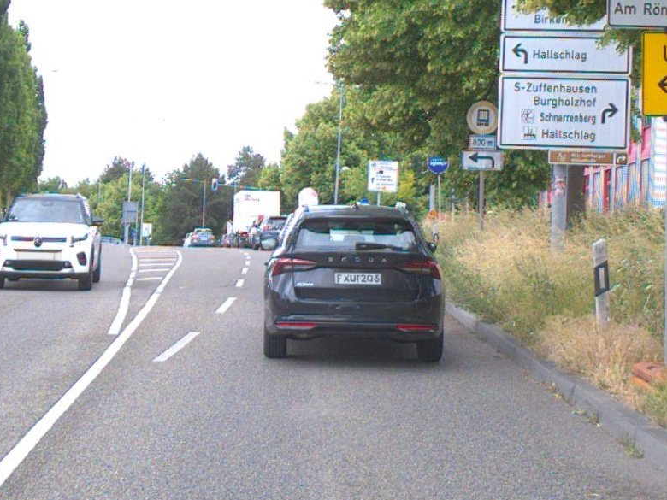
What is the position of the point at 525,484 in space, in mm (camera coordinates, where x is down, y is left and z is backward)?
(1224, -1054, -7685)

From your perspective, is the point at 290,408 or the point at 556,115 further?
the point at 556,115

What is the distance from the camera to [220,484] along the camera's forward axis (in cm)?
755

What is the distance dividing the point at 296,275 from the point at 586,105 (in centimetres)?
1025

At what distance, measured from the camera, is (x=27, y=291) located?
22.8 meters

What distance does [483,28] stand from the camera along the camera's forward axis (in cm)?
2362

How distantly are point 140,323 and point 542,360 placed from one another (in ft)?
20.1

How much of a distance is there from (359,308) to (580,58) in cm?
1048

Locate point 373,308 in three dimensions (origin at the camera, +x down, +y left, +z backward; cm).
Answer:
(50, -35, -1224)

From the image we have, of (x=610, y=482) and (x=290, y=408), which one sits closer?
(x=610, y=482)

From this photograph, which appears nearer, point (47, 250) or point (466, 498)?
point (466, 498)

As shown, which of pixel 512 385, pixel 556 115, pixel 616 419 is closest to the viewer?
pixel 616 419

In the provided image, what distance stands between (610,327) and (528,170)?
25667 mm

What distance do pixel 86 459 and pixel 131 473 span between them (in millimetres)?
515

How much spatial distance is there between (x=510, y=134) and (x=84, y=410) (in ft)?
42.5

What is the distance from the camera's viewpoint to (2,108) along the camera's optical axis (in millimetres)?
41161

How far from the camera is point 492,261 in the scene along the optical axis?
1794 centimetres

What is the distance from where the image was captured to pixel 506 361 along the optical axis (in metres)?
13.8

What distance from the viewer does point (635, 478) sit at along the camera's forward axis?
7933mm

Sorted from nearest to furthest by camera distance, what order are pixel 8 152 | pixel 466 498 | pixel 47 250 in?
pixel 466 498
pixel 47 250
pixel 8 152

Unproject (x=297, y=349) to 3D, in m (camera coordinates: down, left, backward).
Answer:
(0.98, 0.38, -14.43)

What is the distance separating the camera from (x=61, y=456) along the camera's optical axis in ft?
26.9

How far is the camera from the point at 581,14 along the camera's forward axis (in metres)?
13.3
